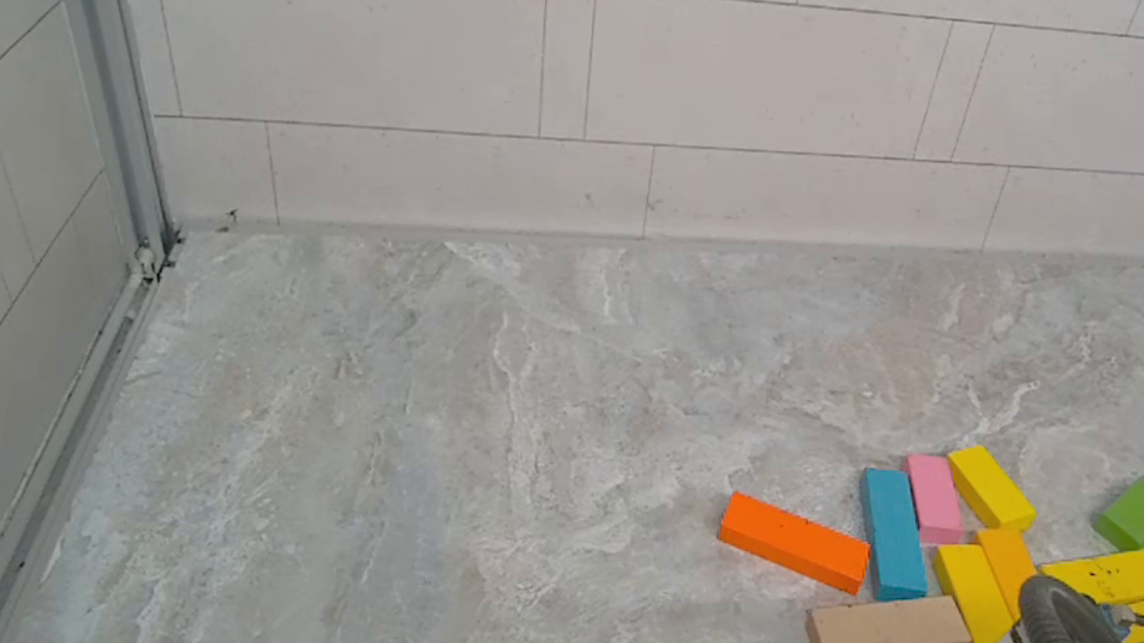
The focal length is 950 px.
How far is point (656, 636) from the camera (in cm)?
49.9
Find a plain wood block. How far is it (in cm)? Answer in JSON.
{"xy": [882, 632], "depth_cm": 51.3}
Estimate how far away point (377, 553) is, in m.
0.513
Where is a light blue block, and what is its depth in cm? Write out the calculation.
Position in the image: (891, 496)
Edges: (888, 469), (902, 600)
Size in the image = √((902 − 888)² + (600 − 469)²) = 132 px
Real size ≈ 8.2 cm
Depth = focal length × real size ÷ size in the image = 950 × 8.2 ÷ 132 = 59.0 cm
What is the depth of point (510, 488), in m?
0.559
